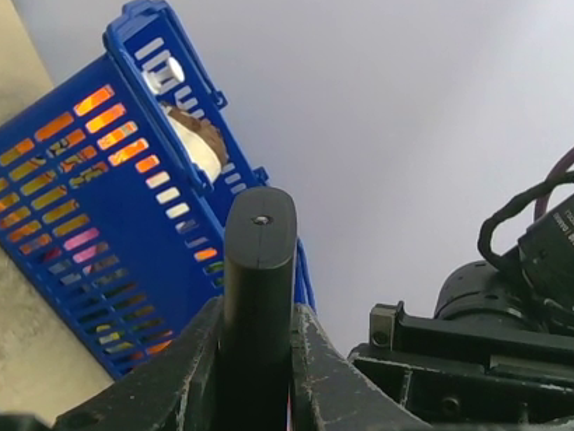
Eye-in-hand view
Q: What's the camera depth reading for point (x=534, y=137)? Answer in cm.
A: Around 74.3 cm.
Q: How distant is point (x=107, y=167) from point (x=107, y=330)? Answer in cm.
A: Around 18.0 cm.
Q: What depth would a depth sensor at the camera report for point (x=107, y=330)? Answer in cm.
A: Around 54.6 cm.
Q: Compare the depth of point (x=146, y=381) and point (x=31, y=238). Which is farther?
A: Point (x=31, y=238).
